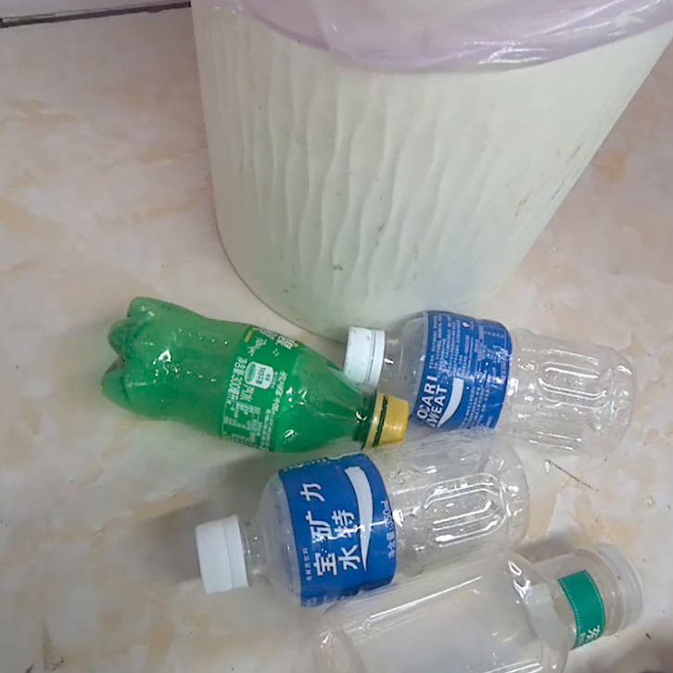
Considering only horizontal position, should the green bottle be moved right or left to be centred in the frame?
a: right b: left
a
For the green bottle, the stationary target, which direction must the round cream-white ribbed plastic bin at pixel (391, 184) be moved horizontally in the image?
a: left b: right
a
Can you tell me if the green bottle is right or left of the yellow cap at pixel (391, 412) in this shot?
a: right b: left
b
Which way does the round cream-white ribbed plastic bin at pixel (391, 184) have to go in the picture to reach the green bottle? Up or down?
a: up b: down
b
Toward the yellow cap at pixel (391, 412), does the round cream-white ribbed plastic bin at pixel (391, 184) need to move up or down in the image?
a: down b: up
a
